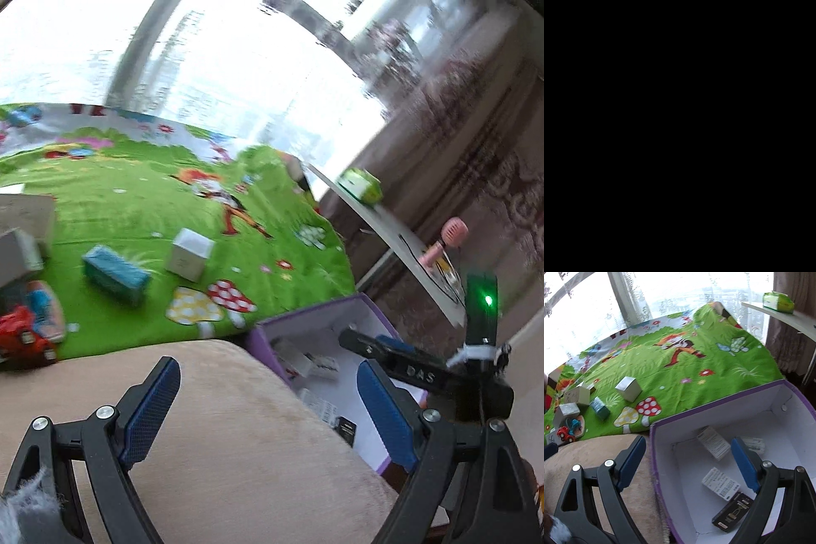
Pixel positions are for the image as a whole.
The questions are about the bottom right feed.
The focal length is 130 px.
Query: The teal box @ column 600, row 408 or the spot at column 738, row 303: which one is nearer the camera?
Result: the teal box @ column 600, row 408
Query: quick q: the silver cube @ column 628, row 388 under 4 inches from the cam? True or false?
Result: false
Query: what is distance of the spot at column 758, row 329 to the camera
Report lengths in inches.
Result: roughly 26.9 inches
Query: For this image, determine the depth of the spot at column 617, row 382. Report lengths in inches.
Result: roughly 13.9 inches
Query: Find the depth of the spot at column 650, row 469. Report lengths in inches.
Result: roughly 7.1 inches
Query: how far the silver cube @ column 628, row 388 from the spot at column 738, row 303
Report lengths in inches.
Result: roughly 28.9 inches
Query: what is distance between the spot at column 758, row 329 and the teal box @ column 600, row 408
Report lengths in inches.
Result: roughly 41.1 inches
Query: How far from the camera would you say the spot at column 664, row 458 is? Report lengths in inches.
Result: roughly 9.0 inches
